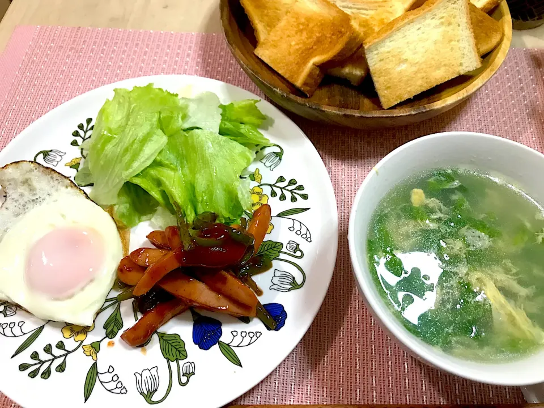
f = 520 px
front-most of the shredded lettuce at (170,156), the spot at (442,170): the spot at (442,170)
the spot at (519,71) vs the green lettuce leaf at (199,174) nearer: the green lettuce leaf at (199,174)
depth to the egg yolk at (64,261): 30 cm
